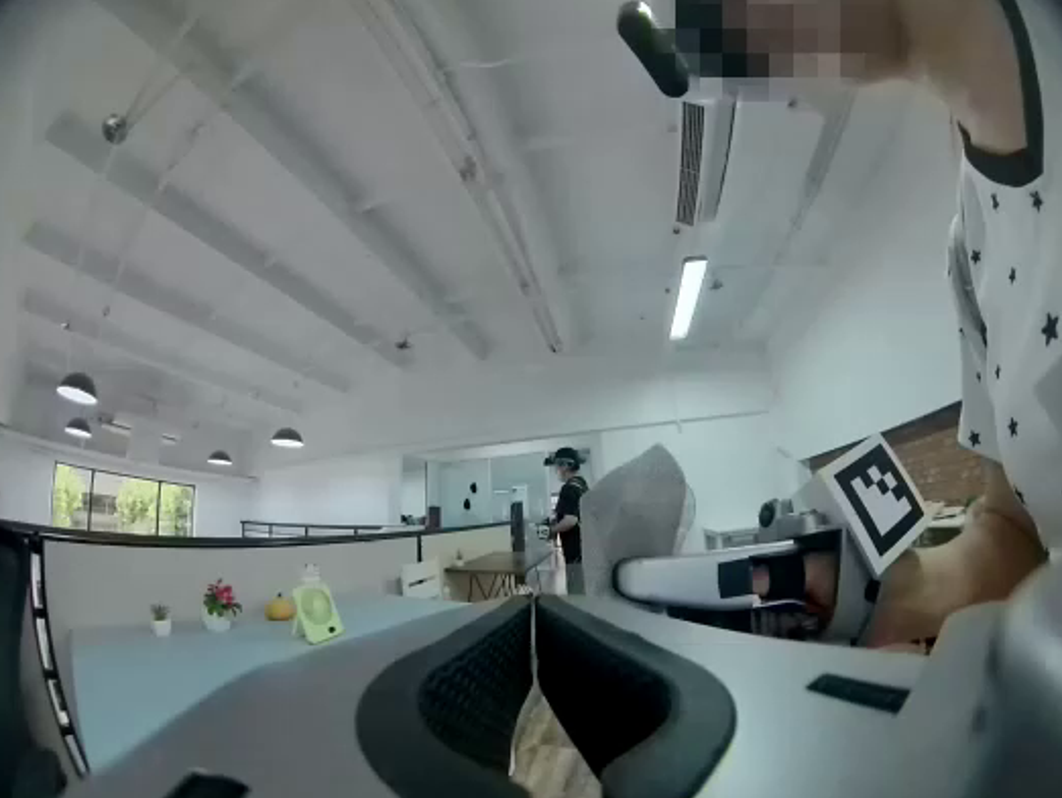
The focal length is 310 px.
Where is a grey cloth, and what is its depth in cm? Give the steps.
Location: (639, 514)
Edge pixels: (584, 550), (687, 483)
Apparent size = √((687 - 584)² + (550 - 483)²) = 123 px
Actual size ≈ 7.6 cm
Depth = focal length · actual size / apparent size = 310 · 7.6 / 123 = 19.2 cm
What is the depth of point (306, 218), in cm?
205.5
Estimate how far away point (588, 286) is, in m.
3.14
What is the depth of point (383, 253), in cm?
247.0
